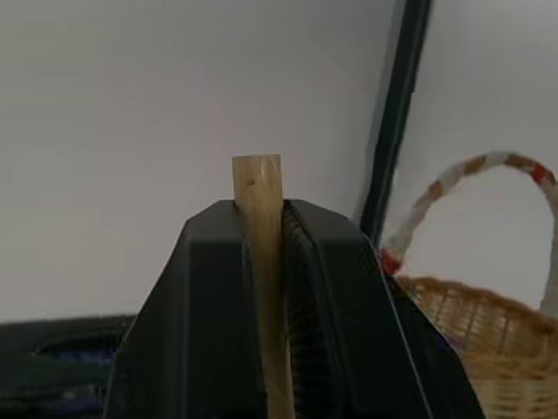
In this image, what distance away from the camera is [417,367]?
0.07 meters

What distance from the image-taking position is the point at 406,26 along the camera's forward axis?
874 millimetres

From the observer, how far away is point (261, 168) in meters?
0.10

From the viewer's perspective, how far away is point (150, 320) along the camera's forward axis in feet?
0.22

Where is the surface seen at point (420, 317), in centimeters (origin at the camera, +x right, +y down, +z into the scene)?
(1.5, 1.2, 7.3)

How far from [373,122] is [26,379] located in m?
0.61

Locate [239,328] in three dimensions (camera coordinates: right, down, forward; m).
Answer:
(-0.004, 0.012, 0.064)

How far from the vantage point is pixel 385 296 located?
0.07m

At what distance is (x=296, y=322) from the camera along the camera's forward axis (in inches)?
3.15

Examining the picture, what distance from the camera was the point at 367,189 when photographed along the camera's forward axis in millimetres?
957

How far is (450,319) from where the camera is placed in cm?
69.5

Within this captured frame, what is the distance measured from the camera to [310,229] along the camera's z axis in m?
0.08

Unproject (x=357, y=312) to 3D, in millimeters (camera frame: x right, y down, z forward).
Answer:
(8, 11, 69)
